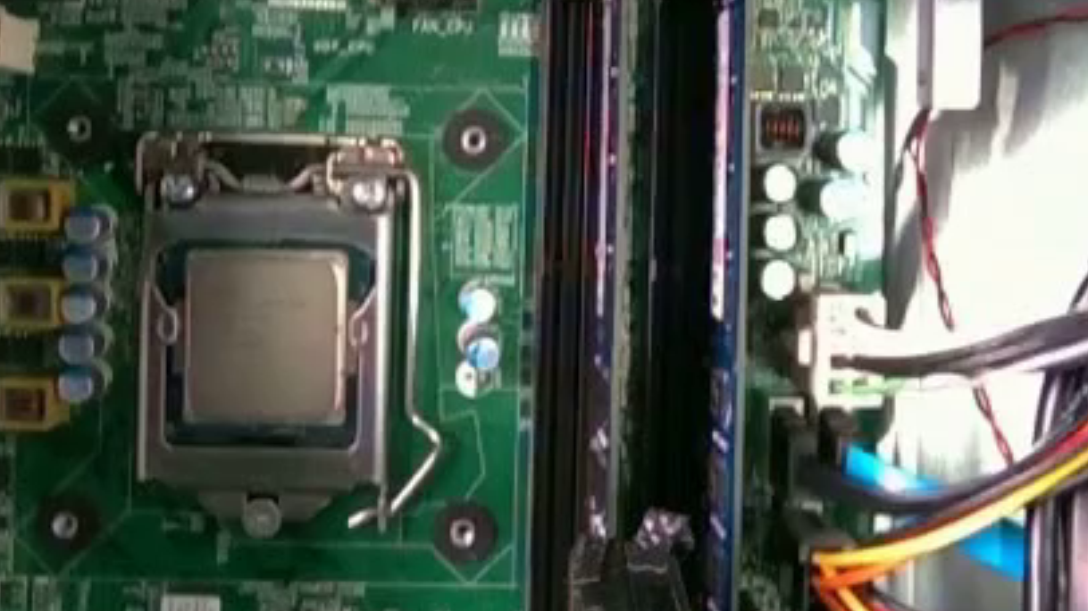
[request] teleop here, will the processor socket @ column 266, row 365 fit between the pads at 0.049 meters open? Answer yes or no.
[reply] Yes
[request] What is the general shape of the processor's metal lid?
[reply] It is roughly square with rounded corners.
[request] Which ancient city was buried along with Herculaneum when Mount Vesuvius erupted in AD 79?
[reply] Pompeii
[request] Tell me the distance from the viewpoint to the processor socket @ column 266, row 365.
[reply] The camera's distance to the processor socket @ column 266, row 365 comes out to 0.197 meters.
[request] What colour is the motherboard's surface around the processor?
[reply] Green
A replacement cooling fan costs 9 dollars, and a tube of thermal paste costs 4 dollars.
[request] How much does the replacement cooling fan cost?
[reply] The replacement cooling fan costs 9 dollars.
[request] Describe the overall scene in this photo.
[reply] The photo looks down into an open computer, showing its motherboard. A processor sits in a metal-framed socket on the left, with memory slots running from top to bottom beside it. Bundles of cables and connectors are on the right.
